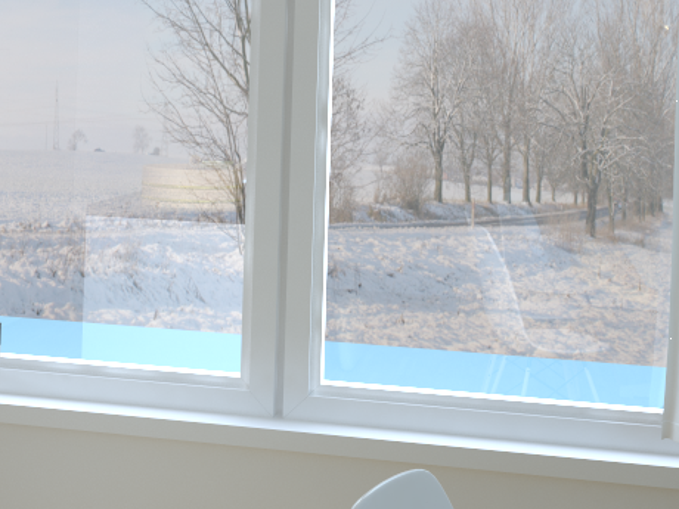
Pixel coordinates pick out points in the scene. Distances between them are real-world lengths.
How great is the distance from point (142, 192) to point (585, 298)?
3.80 feet

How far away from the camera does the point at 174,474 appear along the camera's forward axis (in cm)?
344

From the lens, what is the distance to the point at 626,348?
132 inches

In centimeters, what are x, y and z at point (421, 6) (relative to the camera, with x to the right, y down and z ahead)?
(21, -63, 331)

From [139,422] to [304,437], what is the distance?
0.42 metres

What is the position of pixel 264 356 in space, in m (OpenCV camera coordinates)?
(-0.19, 0.26, 3.44)

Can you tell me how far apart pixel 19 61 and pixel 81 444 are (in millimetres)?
1031

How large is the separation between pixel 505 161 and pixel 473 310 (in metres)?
0.38

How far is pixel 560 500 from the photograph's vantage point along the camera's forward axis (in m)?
3.31

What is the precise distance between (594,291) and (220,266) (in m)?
0.94

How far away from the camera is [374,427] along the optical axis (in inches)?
135

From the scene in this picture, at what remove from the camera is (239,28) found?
338 centimetres

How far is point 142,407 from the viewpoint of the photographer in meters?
3.48

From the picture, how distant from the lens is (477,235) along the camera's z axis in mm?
3357

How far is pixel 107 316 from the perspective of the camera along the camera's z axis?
3.52m

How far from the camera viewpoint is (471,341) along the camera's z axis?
3392 mm

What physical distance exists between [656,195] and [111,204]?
4.55 ft

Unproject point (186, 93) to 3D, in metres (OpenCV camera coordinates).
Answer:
(-0.40, -0.42, 3.42)
